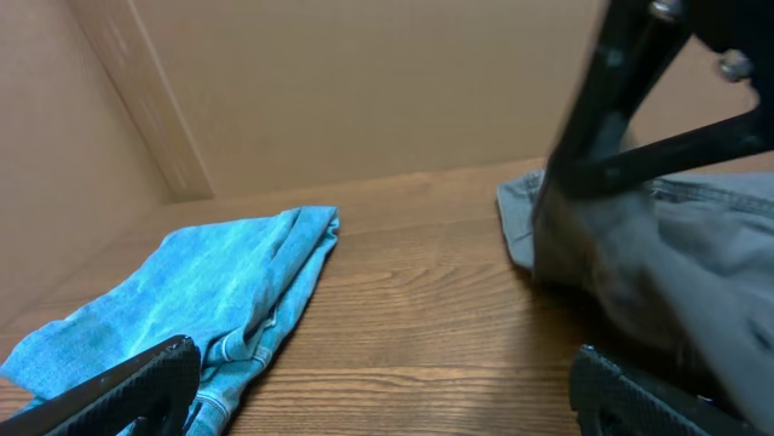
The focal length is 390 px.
### What is the distance between the camera and the blue denim at (219, 290)?
Roughly 377 mm from the viewpoint.

### Is the blue denim at (219, 290) located at the right of the gripper, in this picture? (Y/N)
N.

